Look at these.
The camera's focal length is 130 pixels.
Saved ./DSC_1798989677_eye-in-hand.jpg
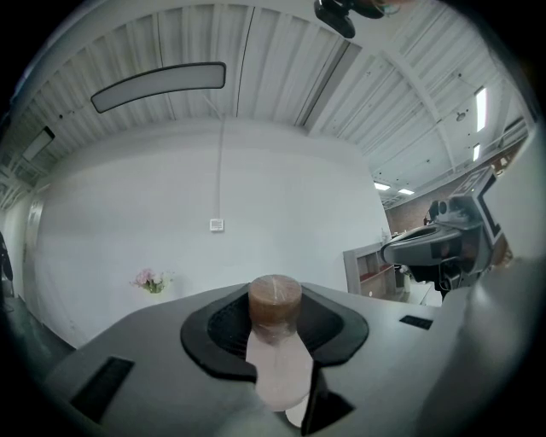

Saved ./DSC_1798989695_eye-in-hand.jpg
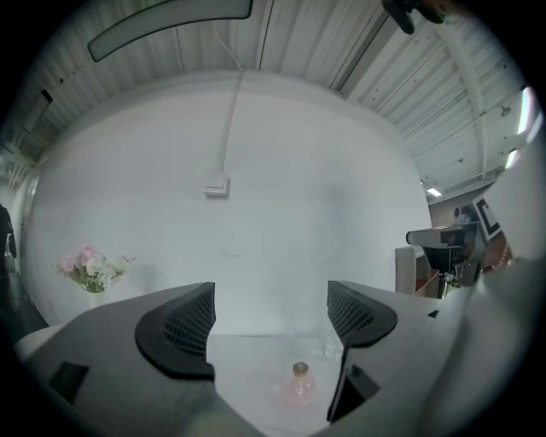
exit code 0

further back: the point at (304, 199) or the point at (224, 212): The point at (304, 199).
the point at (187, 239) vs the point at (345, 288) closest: The point at (345, 288).
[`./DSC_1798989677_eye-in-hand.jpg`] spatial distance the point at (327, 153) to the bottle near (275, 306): 178.6 cm.
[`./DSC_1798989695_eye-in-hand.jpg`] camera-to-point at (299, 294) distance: 47.9 cm.
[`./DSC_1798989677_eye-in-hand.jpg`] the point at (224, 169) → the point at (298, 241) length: 85.0 cm.
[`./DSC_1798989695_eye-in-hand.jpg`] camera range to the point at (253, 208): 52.2 cm.
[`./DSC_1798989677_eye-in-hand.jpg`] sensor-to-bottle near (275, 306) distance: 7.3 cm.
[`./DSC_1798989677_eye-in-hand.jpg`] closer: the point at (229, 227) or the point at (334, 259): The point at (229, 227).
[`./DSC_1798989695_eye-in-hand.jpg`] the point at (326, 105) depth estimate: 81.6 cm.
